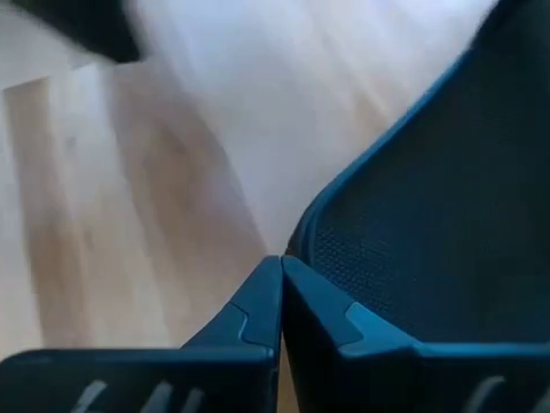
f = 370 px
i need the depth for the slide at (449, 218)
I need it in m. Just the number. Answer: 0.155
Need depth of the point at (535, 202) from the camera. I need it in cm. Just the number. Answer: 16.0
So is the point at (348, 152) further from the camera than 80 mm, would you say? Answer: yes
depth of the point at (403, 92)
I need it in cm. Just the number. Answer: 17.9
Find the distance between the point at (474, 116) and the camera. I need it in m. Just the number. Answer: 0.173
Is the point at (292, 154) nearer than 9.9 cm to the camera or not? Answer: no
